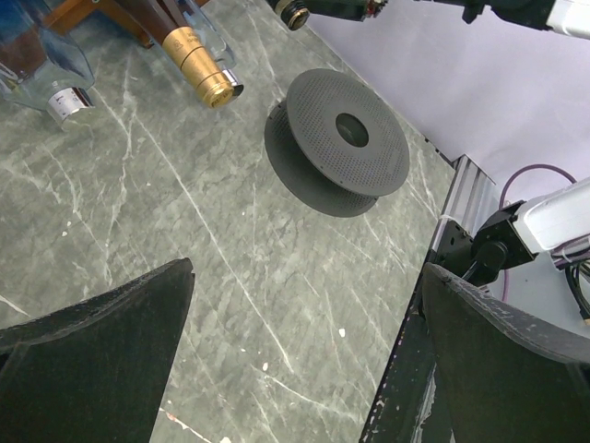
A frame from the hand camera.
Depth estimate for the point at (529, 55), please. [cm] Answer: 60.7
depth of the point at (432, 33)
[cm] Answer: 65.4
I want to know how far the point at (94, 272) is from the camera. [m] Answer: 0.371
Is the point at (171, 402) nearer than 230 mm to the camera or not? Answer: No.
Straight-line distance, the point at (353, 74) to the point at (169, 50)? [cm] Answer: 44.9
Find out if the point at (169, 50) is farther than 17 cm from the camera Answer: Yes.
